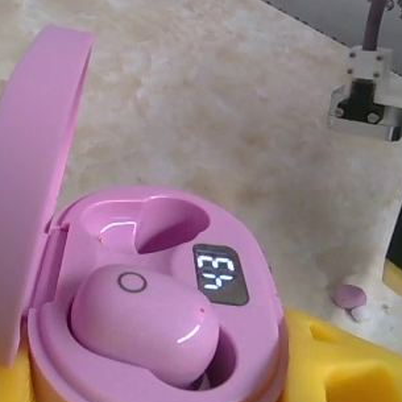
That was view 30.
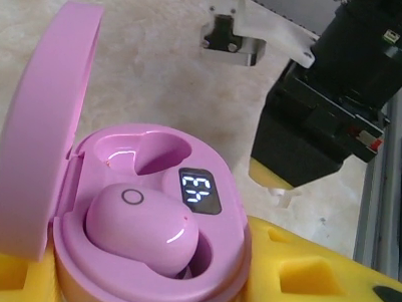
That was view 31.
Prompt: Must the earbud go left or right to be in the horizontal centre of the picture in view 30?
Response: Right.

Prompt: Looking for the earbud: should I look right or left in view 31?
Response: Left.

